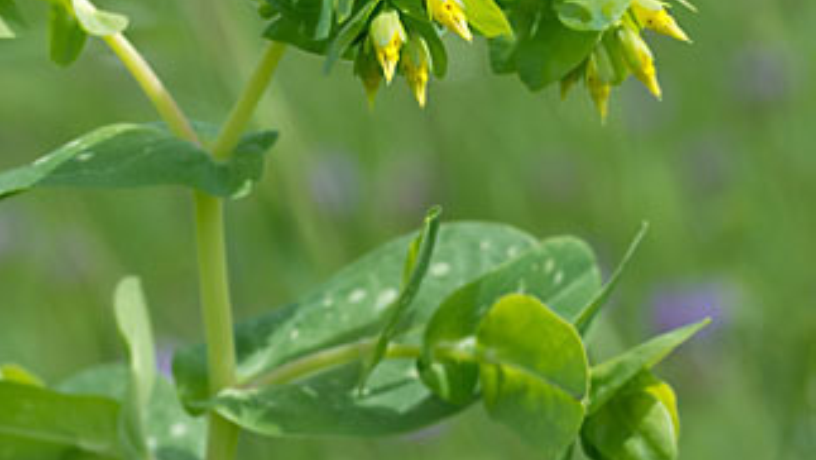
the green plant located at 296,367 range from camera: 50 cm
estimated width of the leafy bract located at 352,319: 3 cm
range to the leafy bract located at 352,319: 51 cm
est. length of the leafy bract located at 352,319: 8 cm
